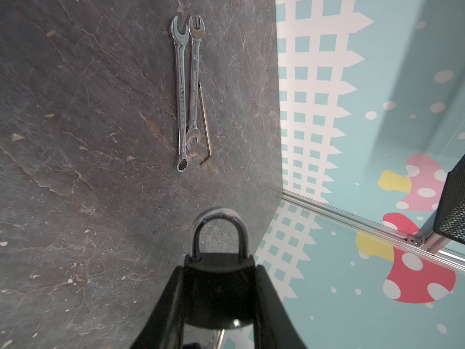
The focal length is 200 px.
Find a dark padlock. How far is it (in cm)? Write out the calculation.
Pixel: (219, 278)
Endpoints: (184, 268), (255, 268)
Size in the image = 255 − 184 = 71 px
Physical size ≈ 3.1 cm
Distance from the camera = focal length × physical size ÷ size in the image = 200 × 3.1 ÷ 71 = 8.7 cm
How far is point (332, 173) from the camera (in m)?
0.625
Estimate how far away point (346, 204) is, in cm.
68.0
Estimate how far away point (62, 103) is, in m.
0.155
